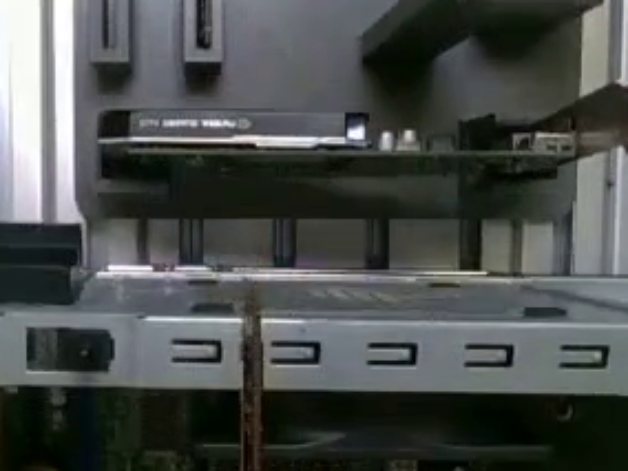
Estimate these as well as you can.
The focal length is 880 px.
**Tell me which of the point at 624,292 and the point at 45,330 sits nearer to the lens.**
the point at 45,330

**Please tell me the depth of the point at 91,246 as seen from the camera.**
approximately 35.5 cm

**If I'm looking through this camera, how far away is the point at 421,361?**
approximately 20.2 cm

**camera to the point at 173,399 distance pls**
approximately 34.9 cm

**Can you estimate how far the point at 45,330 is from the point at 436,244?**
approximately 22.2 cm

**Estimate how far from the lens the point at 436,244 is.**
approximately 38.1 cm

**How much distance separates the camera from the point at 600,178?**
approximately 39.0 cm

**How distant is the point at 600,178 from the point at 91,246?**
approximately 21.6 cm

